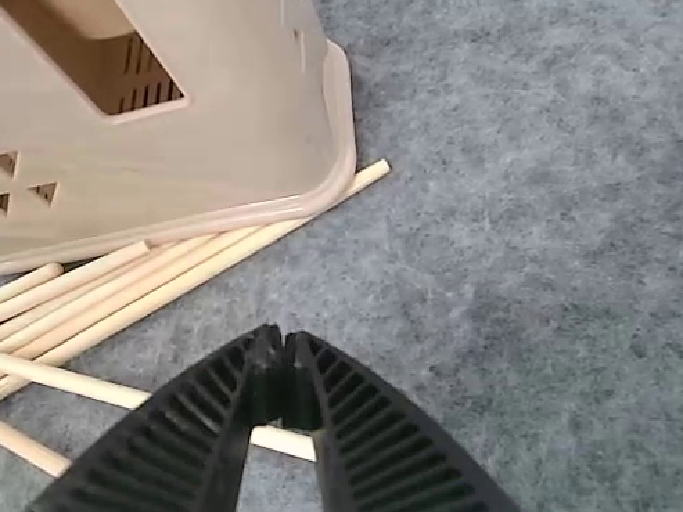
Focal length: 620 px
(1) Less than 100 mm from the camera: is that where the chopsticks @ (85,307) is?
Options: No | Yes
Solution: No
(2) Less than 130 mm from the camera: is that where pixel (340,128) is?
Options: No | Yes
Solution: No
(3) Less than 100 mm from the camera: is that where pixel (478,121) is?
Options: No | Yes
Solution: No
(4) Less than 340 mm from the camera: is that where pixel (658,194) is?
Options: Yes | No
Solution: Yes
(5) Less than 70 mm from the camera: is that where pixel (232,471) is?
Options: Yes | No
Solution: No
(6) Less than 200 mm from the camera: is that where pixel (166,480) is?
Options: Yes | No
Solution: Yes
